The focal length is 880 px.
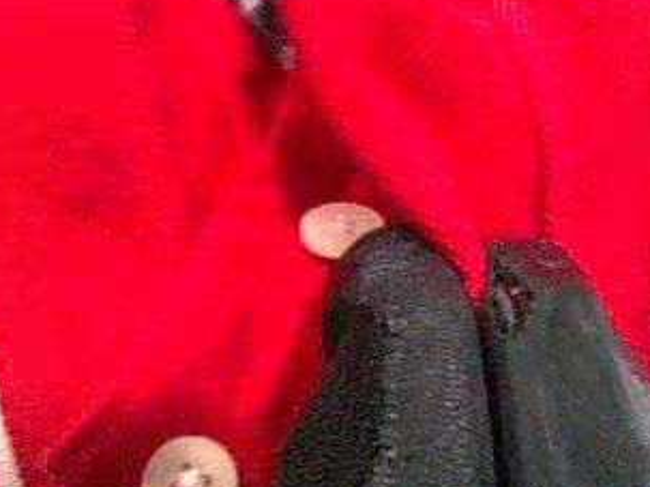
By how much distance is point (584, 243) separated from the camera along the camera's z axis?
0.342ft

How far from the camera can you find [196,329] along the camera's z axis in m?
0.097

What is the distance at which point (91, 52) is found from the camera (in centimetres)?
10.0

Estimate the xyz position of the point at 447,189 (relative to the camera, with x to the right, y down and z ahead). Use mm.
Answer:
(13, -6, 95)

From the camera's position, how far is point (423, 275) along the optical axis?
8.0cm

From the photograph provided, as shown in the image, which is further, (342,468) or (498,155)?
(498,155)

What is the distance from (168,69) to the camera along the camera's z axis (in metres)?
0.106

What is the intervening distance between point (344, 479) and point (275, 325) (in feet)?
0.125

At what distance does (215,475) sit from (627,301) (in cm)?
5.1

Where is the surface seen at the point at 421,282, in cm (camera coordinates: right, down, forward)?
(0.9, 0.3, 7.9)

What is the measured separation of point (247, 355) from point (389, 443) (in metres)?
0.037

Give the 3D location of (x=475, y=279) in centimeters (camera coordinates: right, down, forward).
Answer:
(1.4, 0.3, 8.4)

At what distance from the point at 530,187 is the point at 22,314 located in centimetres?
5.9

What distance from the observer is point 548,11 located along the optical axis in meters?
0.112

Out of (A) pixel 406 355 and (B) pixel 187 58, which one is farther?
(B) pixel 187 58

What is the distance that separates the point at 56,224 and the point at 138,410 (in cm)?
2.3

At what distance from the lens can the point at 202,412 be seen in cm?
9.4

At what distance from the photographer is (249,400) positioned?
0.313 ft

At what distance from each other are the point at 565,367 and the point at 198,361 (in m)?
0.043

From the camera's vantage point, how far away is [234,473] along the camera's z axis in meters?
0.094

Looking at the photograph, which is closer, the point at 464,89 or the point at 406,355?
the point at 406,355
